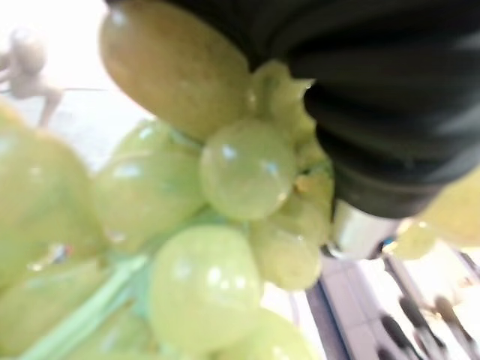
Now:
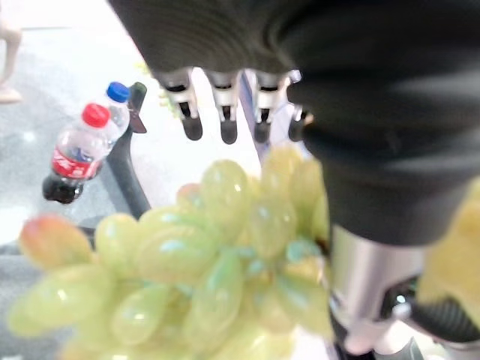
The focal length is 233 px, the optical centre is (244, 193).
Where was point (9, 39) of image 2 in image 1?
[49, 96]
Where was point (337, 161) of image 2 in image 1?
on the gripper
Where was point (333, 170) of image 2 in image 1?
on the gripper
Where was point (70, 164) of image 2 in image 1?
hidden
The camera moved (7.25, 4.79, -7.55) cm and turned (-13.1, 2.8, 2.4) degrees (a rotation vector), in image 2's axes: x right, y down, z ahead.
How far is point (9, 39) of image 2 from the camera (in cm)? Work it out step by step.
Match in image 1: (49, 96)
Lens distortion: too large to triangulate
Estimated depth ≈ 37.2 cm
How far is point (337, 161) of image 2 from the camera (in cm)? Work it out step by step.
Match in image 1: it moves with the camera, so can't triangulate
Estimated depth ≈ 5.9 cm
